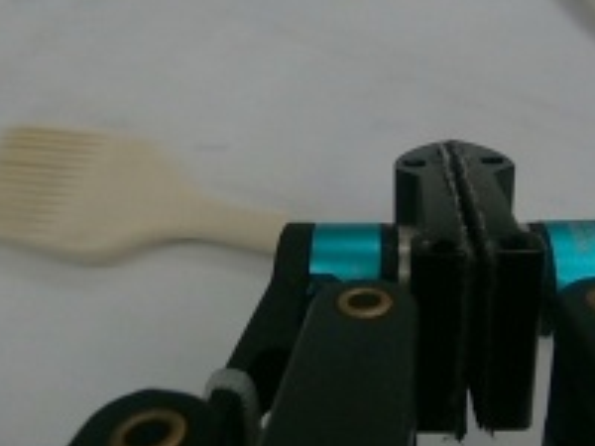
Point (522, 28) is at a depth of 17.3 cm.
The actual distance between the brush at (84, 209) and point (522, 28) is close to 12.5 cm.
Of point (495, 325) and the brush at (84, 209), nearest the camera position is point (495, 325).
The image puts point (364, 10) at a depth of 18.4 cm.
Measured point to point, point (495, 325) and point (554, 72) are 11.6 cm apart.
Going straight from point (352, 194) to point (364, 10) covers 6.4 cm.
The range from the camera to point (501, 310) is 6.9 cm.
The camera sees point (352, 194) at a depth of 15.2 cm.
